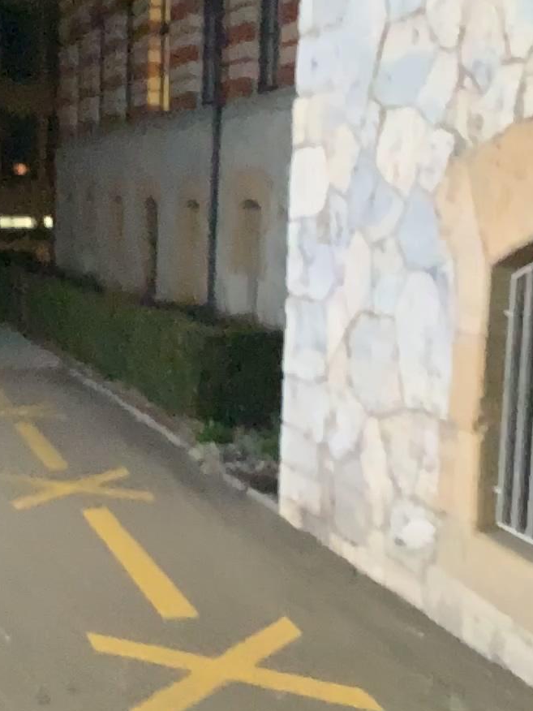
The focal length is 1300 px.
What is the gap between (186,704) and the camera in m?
4.15

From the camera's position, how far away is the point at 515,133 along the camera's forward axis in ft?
14.8

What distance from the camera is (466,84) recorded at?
4808 mm

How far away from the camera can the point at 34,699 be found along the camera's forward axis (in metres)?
4.19
